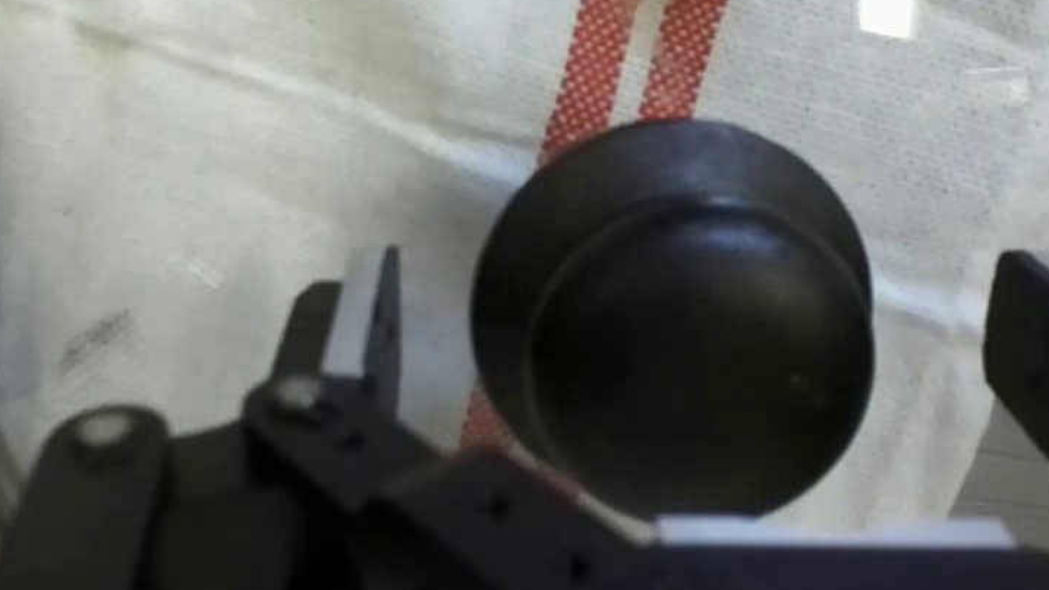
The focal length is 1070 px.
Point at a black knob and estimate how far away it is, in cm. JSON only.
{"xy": [696, 341], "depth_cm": 14.1}
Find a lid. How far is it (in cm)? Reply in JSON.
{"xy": [456, 49], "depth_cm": 18.9}
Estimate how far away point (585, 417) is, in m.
0.14
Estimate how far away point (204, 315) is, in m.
0.20
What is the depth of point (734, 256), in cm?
14.1
